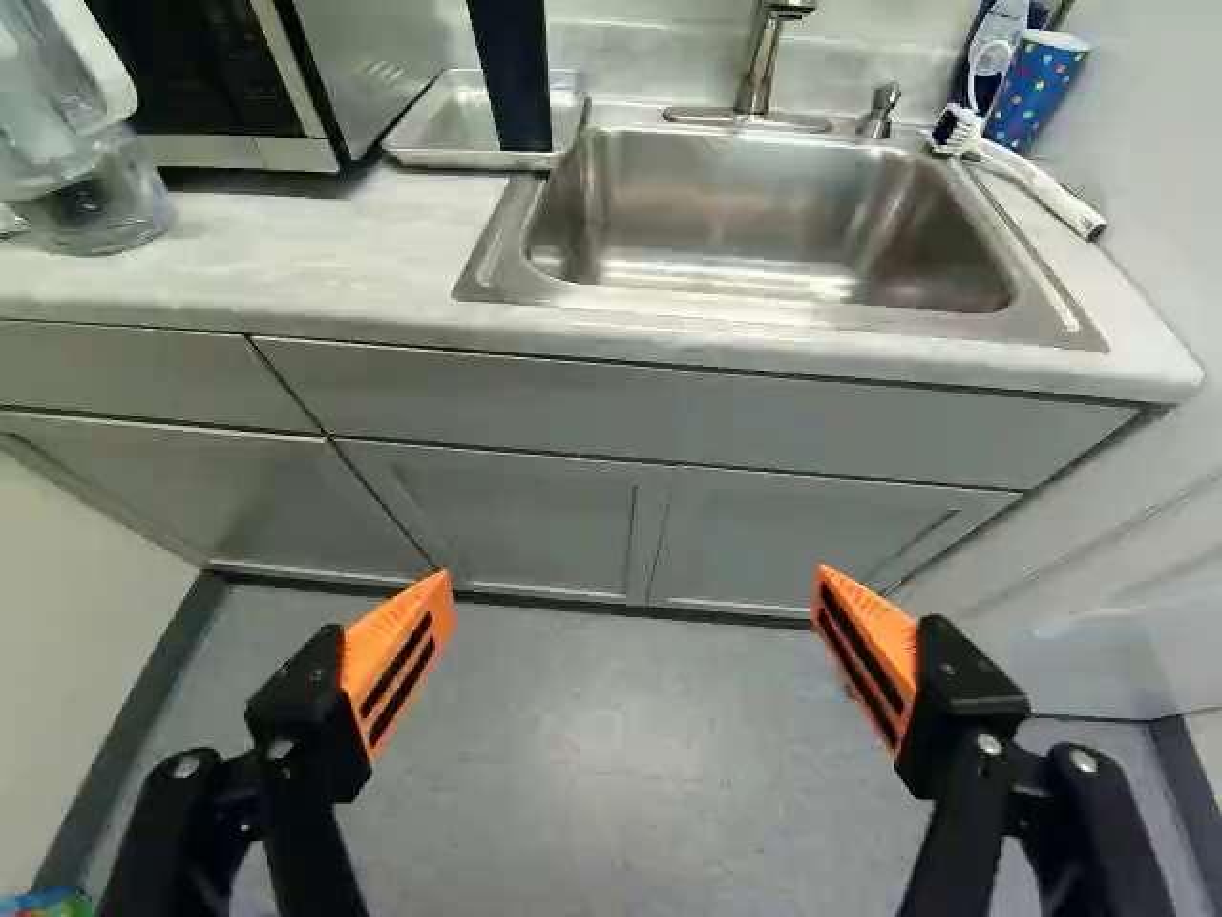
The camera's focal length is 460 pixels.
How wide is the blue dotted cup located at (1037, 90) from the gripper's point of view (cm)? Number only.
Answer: 7.9
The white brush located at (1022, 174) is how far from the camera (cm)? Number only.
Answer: 59.3
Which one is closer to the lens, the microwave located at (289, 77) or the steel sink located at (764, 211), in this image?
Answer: microwave
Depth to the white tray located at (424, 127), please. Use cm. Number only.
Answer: 60.1
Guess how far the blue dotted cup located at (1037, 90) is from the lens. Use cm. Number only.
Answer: 56.9
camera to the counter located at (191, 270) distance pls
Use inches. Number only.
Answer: 17.4
